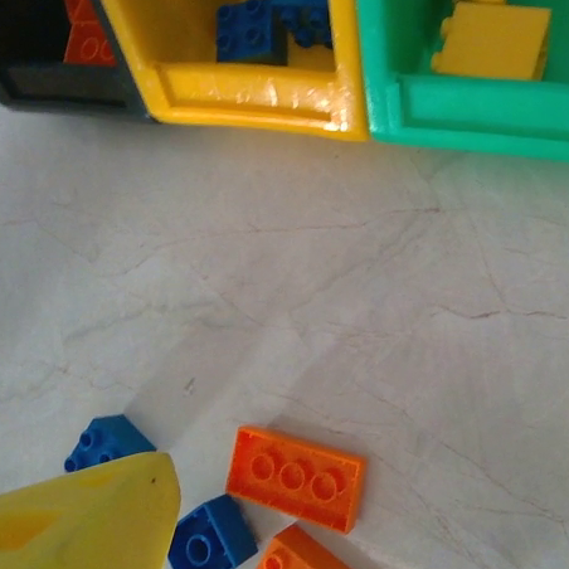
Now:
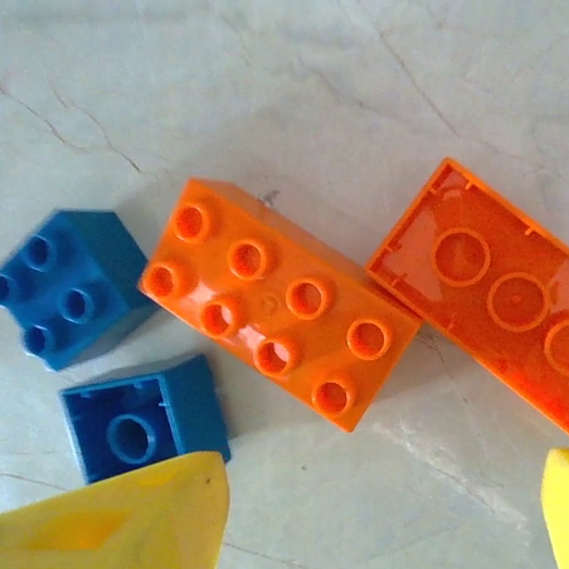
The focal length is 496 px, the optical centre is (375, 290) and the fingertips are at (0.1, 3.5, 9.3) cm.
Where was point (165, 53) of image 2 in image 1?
[136, 332]
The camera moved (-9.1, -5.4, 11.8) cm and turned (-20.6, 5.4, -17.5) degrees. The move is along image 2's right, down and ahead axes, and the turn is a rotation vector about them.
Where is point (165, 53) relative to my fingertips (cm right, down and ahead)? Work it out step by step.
In image 1: (136, 332)
Lens distortion: small
Without the rotation = (136, 332) rotated by (20.6, -5.4, 17.5) degrees = (85, 57)
Parallax in x = 85 - 165 = -80 px
Pixels from centre = 85 - 375 = -290 px
Depth = (focal length * move right - pixels from centre * move ahead) / parallax = (496 * (-9.1) - (-290) * 11.8) / (-80) = (-4513.6 - (-3422)) / (-80) = -1091.6 / (-80) = 13.6 cm
Right of the camera = (x - centre x) * depth / focal length = (165 - 375) * 13.6 / 496 = -5.8 cm
Down from the camera = (y - centre y) * depth / focal length = (53 - 290) * 13.6 / 496 = -6.5 cm
Offset = (right, down, depth) - fingertips = (-5.8, -6.5, 13.6) - (0.1, 3.5, 9.3) = (-5.9, -10.0, 4.3) cm
Between the fingers? no
